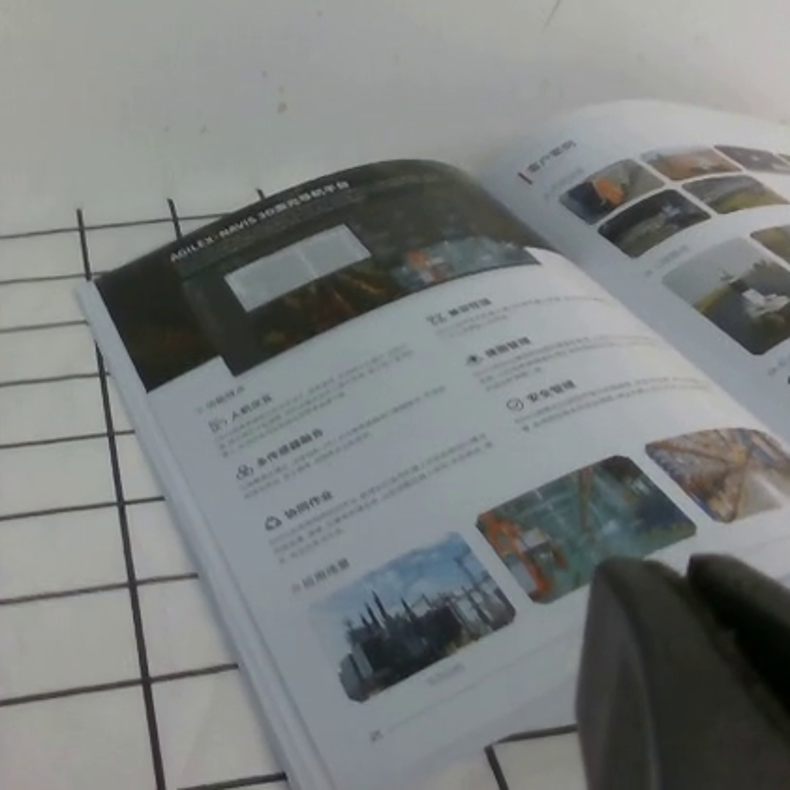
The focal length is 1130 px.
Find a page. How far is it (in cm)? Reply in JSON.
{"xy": [406, 423], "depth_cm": 40.9}
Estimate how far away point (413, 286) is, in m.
0.468
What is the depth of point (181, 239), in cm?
54.2
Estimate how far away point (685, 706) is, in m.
0.082
